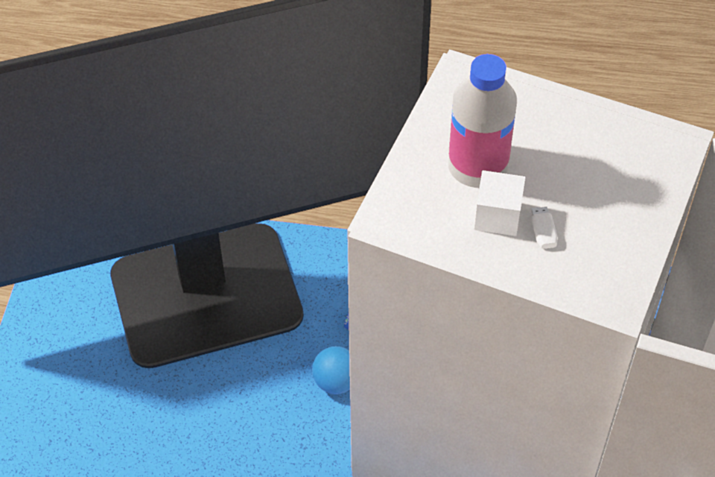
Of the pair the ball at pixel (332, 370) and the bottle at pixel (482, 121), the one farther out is the ball.
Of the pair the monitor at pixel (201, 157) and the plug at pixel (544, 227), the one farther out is the monitor.
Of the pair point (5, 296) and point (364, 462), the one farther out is point (5, 296).
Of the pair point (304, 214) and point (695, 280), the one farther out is point (304, 214).
